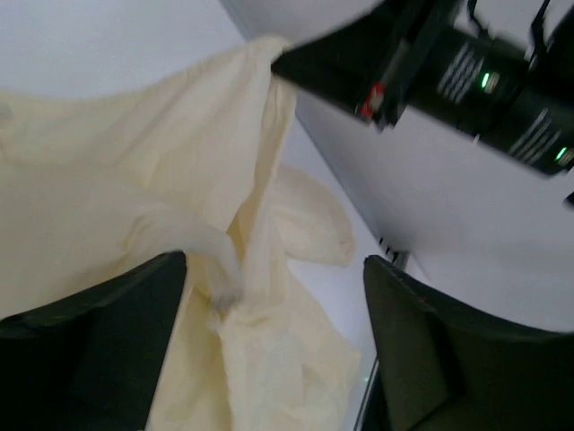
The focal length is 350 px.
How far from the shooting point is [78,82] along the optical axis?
1.155 feet

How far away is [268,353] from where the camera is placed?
1.420 ft

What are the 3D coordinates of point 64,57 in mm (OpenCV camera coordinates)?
(-222, -160, 347)

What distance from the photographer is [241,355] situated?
39.6 cm

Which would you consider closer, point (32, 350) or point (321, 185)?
point (32, 350)

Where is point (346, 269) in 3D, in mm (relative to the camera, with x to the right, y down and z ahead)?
(103, 88, 608)

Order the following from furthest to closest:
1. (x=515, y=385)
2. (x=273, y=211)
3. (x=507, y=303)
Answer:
(x=507, y=303) → (x=273, y=211) → (x=515, y=385)

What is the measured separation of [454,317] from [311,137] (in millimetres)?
567

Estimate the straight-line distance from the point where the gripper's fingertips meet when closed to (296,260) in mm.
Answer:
378

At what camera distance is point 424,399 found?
0.265ft

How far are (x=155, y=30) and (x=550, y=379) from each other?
50.3cm

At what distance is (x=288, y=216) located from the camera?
20.55 inches

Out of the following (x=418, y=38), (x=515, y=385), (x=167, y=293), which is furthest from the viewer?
(x=418, y=38)

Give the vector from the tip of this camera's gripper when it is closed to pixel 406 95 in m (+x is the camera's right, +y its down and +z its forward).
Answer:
(0.081, -0.094, 0.070)

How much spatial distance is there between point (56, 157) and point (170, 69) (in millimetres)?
193

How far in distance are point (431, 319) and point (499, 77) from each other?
0.183 m

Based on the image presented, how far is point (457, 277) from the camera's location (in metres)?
0.774

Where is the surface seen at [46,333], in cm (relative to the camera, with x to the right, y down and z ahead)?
(-4.4, 2.1, 6.4)

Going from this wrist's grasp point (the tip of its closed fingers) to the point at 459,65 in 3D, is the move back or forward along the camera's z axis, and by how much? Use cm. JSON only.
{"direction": "forward", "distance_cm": 5.5}

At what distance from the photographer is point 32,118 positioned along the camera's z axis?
0.313 m

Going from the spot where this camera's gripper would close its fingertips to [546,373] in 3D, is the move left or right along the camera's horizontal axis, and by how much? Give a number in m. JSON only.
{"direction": "right", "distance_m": 0.042}

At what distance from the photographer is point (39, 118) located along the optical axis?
1.037ft

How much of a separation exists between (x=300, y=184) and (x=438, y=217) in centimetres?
31.2

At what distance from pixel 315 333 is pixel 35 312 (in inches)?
18.23

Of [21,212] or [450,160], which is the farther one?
[450,160]

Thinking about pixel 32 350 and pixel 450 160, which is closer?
pixel 32 350

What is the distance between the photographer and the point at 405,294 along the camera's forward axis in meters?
0.095
